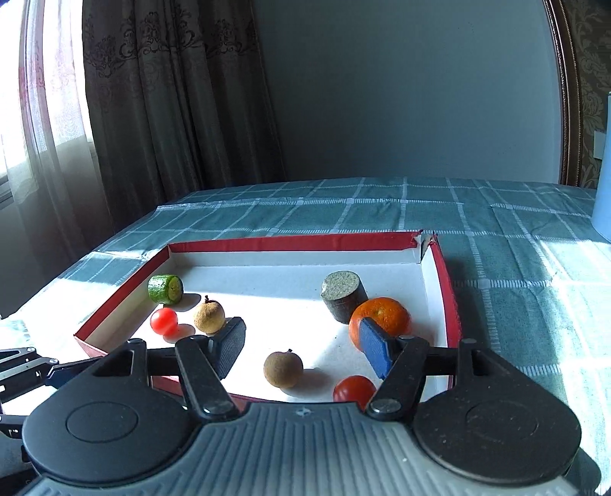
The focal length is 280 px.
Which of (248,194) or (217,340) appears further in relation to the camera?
(248,194)

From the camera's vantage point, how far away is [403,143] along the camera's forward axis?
101.4cm

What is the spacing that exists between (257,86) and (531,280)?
1349 mm

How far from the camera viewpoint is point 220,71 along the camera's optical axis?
40.08 inches

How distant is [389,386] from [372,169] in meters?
1.187

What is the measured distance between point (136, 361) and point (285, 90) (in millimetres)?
1364

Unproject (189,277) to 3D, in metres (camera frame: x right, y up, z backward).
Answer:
(-0.138, -0.029, -0.333)

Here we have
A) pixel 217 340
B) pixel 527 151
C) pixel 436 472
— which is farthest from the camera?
pixel 527 151

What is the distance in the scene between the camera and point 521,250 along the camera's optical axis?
26.8 cm

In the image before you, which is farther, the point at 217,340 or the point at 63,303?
the point at 63,303

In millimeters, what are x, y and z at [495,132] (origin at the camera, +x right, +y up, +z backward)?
(679, 427, -769)

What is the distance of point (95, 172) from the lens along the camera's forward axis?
29.19 inches

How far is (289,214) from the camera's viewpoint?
46.8 centimetres

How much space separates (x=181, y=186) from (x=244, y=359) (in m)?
0.879

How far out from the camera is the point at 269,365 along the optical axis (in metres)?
0.177

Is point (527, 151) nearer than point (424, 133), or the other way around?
point (527, 151)

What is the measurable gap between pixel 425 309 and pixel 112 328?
0.311 metres

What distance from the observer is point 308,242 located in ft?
1.013

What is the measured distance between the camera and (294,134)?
1273mm

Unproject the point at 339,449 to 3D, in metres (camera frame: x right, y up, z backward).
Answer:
(0.007, -0.037, -0.045)

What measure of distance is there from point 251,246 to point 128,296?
15.8 centimetres

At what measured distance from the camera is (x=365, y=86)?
0.978 metres

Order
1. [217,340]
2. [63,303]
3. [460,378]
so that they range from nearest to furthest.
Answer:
[460,378] < [217,340] < [63,303]
